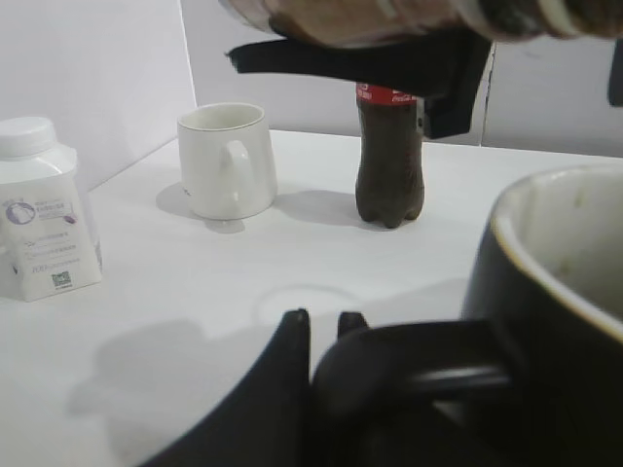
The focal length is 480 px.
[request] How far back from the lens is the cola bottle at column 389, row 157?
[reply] Roughly 15.5 inches.
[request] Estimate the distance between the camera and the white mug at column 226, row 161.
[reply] Roughly 16.2 inches.
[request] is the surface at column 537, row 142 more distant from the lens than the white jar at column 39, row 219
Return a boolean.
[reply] True
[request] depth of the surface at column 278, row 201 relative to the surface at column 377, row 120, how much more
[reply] Roughly 3.7 inches.
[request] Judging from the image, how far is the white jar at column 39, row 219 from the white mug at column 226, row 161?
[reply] Roughly 5.8 inches.
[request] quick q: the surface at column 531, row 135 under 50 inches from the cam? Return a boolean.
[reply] True
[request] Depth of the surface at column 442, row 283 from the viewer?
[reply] Roughly 14.0 inches.
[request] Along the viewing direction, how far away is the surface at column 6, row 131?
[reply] Roughly 12.3 inches.
